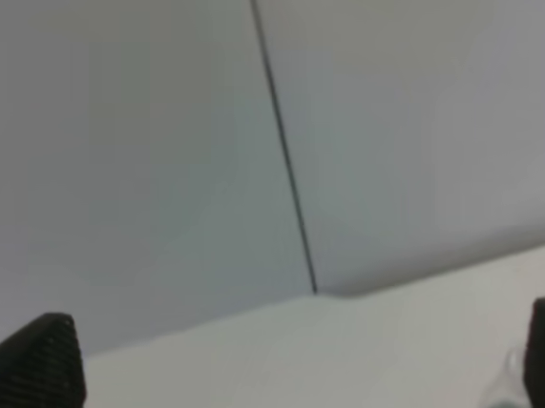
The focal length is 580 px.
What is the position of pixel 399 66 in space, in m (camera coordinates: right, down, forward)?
(0.108, -0.118, 0.499)

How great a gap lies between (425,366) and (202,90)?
1.001ft

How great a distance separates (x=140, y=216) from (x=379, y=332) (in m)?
0.249

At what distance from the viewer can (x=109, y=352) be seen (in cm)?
59.4

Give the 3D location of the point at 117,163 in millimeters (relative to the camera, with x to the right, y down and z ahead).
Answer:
(-132, -35, 497)

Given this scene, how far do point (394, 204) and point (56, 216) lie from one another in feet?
1.051

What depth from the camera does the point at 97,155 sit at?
1.606 feet

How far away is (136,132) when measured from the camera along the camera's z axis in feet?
1.591

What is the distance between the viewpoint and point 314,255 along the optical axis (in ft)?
1.955

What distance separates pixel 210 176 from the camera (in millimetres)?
523

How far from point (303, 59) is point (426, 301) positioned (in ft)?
0.878

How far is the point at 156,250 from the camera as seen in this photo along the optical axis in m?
0.556

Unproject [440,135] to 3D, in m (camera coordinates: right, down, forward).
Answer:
(0.158, -0.064, 0.548)

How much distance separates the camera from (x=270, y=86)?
486 mm

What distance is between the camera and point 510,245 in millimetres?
639

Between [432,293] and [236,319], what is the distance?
0.201 meters

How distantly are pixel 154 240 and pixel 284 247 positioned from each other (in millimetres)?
129

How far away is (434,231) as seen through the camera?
61.1cm
